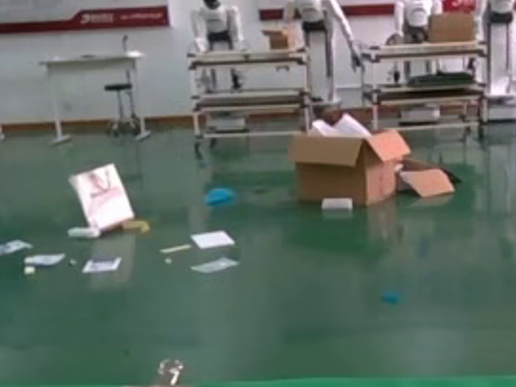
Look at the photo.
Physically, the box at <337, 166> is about 58 centimetres in length.
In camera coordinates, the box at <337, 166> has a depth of 424 centimetres.
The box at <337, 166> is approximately 35 centimetres in width.
